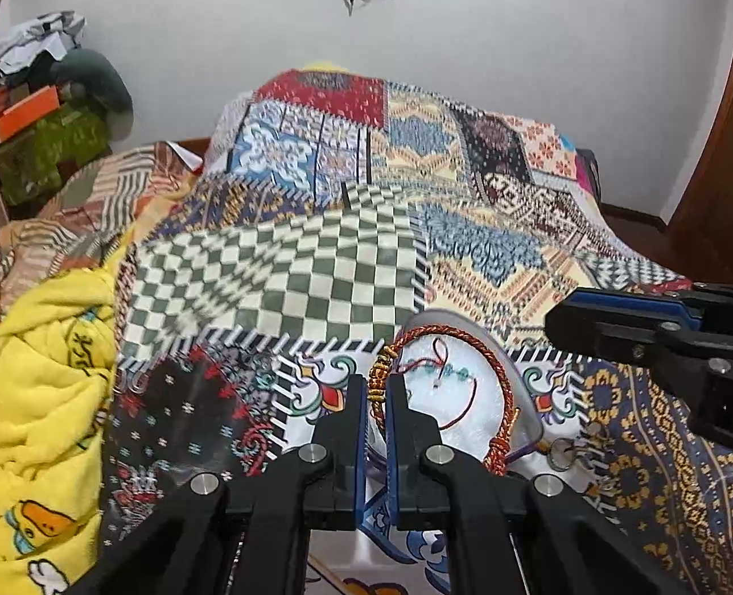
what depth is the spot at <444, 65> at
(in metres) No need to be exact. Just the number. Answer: 1.13
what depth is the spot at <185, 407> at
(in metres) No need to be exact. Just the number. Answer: 0.17
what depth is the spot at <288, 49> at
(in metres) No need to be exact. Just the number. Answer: 1.06
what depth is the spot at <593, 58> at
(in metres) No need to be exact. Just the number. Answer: 1.02
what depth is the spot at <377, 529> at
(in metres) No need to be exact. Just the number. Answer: 0.14
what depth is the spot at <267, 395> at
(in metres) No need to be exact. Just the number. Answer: 0.19
